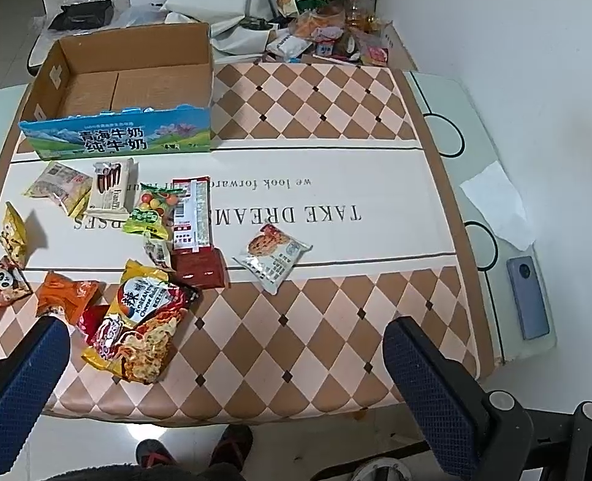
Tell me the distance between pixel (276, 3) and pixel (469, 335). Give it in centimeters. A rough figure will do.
128 centimeters
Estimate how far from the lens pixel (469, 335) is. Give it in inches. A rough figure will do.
About 22 inches from the camera.
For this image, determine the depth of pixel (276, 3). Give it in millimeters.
It's 1228 millimeters away.
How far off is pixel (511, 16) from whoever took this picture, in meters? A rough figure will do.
Looks like 0.59 meters.
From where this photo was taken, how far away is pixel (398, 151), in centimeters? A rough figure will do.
I'd estimate 70 centimeters.
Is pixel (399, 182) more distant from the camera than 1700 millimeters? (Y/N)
N
